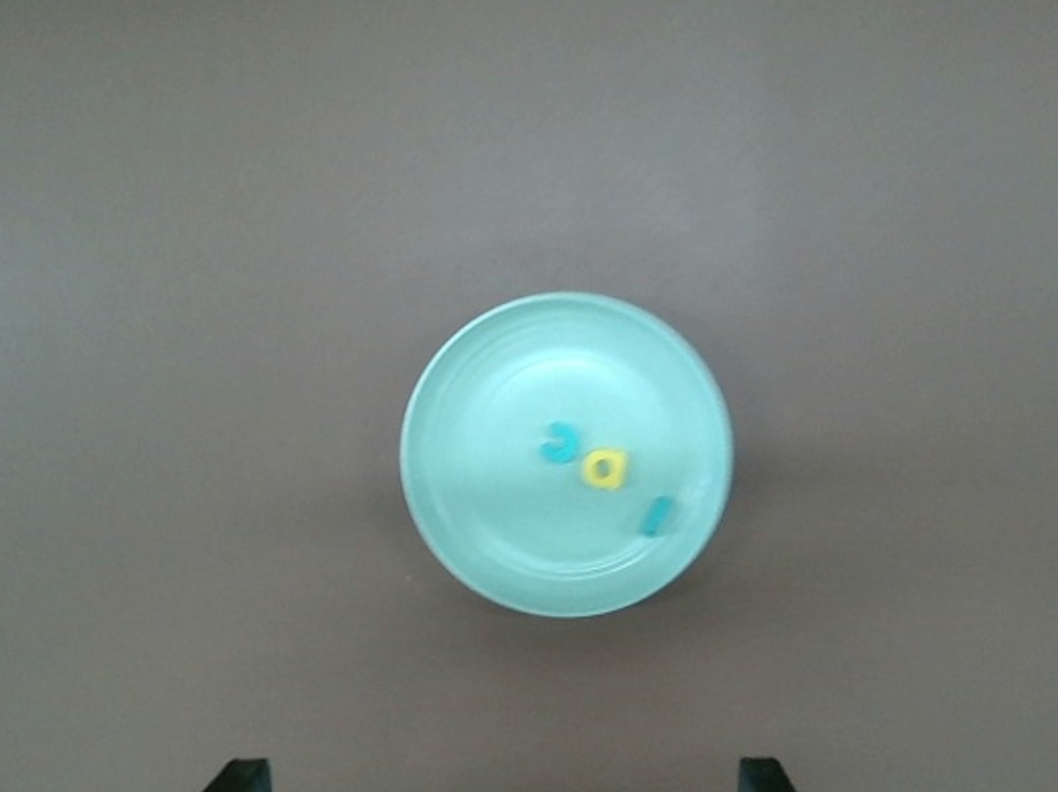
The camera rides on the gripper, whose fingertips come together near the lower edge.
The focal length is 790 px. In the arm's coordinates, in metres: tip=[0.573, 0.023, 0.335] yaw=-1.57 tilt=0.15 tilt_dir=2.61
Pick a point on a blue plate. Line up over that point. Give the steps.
Blue plate: pixel (566, 435)
Where the gripper would land: (582, 459)
Gap right in the picture ≈ -0.010 m
Gap up in the picture ≈ 0.015 m
Picture right, in the arm's axes = (cos(yaw), sin(yaw)) = (cos(-1.57), sin(-1.57)) = (0.001, -1.000)
Picture up, in the arm's axes = (-sin(yaw), cos(yaw)) = (1.000, 0.001)
Move = gap right · picture right + gap up · picture up = -0.010 · (0.001, -1.000) + 0.015 · (1.000, 0.001) = (0.015, 0.010) m
New position = tip + move = (0.573, 0.023) + (0.015, 0.010) = (0.588, 0.033) m
Length of the move = √(0.015² + 0.010²) = 0.018 m
Lined up already (within 0.02 m)? 0.018 < 0.02, so yes
